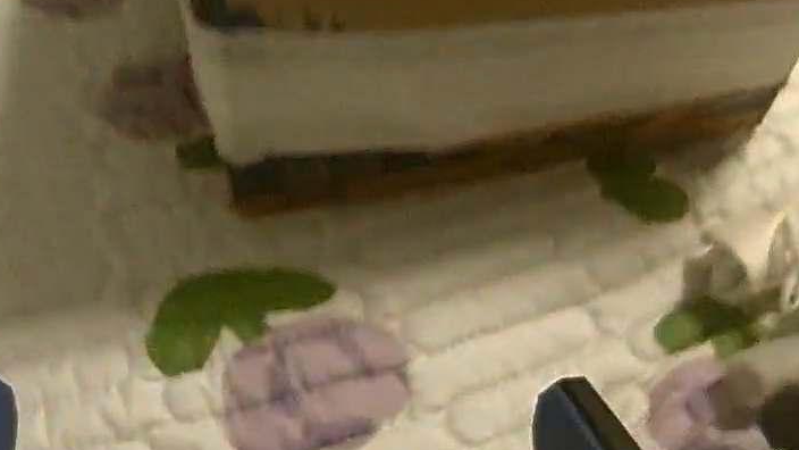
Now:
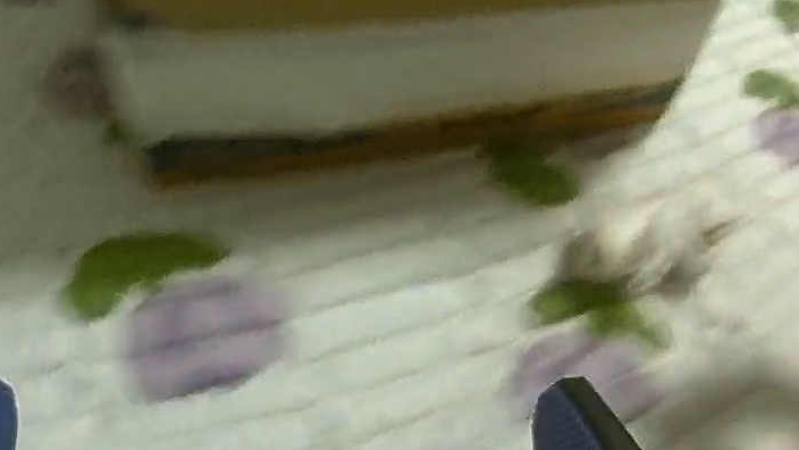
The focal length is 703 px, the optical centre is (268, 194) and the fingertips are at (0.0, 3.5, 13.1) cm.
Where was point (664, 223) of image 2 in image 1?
[793, 235]
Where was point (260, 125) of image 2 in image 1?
[363, 140]
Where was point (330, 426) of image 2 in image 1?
out of view
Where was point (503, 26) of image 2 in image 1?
[611, 26]
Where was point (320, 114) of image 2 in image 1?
[427, 126]
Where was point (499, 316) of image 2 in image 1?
[627, 347]
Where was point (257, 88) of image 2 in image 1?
[364, 98]
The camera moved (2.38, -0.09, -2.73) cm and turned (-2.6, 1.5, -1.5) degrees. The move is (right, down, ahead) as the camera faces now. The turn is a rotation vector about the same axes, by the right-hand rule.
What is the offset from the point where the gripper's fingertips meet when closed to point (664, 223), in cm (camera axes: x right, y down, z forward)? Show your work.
Match in image 1: (793, 235)
Lens distortion: too large to triangulate
Estimated depth ≈ 20.4 cm
Right of the camera ≈ 13.0 cm
Down from the camera ≈ 1.0 cm
From the fingertips = (right, down, depth) - fingertips = (13.0, 1.0, 20.4) - (0.0, 3.5, 13.1) = (13.0, -2.5, 7.3) cm
Between the fingers? no
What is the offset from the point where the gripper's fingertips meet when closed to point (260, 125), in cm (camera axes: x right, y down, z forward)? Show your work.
Match in image 1: (363, 140)
Lens distortion: small
With the camera's turn undone = (363, 140) rotated by (2.6, -1.5, 1.5) degrees = (346, 110)
Shift in x = 346 - 260 = 86 px
Pixels from centre = 346 - 268 = 78 px
Depth = (focal length * move right - pixels from centre * move ahead) / shift = (703 * 2.38 - 78 * (-2.73)) / 86 = (1673.14 - (-212.94)) / 86 = 1886.08 / 86 = 21.9 cm
Right of the camera = (x - centre x) * depth / focal length = (260 - 268) * 21.9 / 703 = -0.2 cm
Down from the camera = (y - centre y) * depth / focal length = (125 - 194) * 21.9 / 703 = -2.1 cm
From the fingertips = (right, down, depth) - fingertips = (-0.2, -2.1, 21.9) - (0.0, 3.5, 13.1) = (-0.2, -5.6, 8.8) cm
Between the fingers? no
